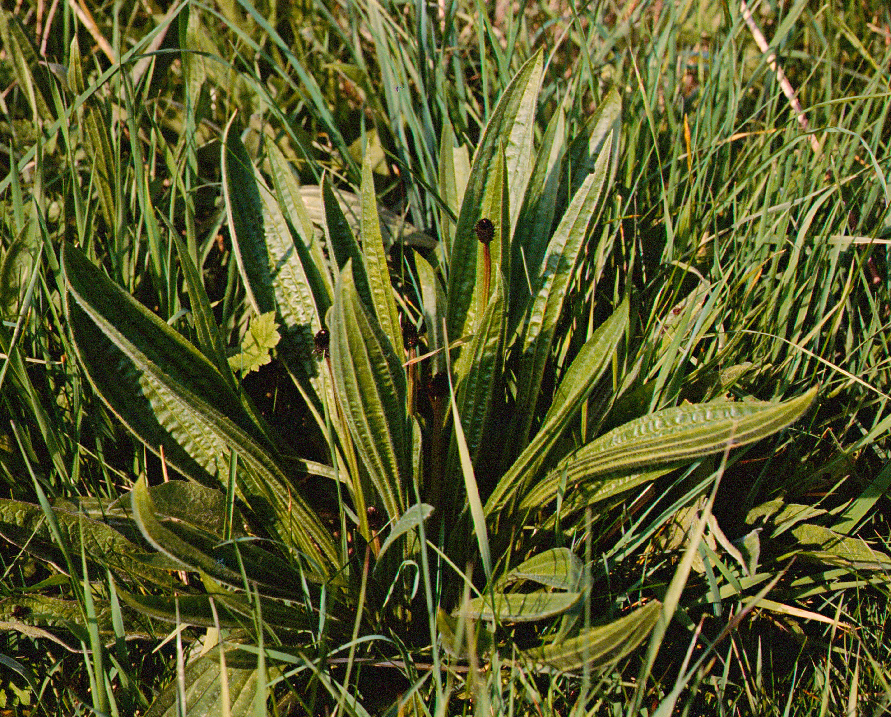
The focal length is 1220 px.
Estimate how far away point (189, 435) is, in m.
0.566
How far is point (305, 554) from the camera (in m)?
0.562
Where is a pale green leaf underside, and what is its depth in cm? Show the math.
Location: (599, 641)
Edge pixels: (529, 661), (657, 618)
Apparent span = sqrt((657 - 529)^2 + (661 - 618)^2) = 135 px
True span ≈ 5.3 cm
Distance = focal length * true span / apparent span = 1220 * 5.3 / 135 = 47.9 cm
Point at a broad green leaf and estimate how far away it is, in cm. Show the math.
Location: (180, 401)
Edge pixels: (62, 254), (332, 558)
Apparent span = sqrt((332 - 62)^2 + (558 - 254)^2) = 407 px
True span ≈ 18.5 cm
Distance = focal length * true span / apparent span = 1220 * 18.5 / 407 = 55.5 cm
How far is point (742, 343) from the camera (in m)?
0.640
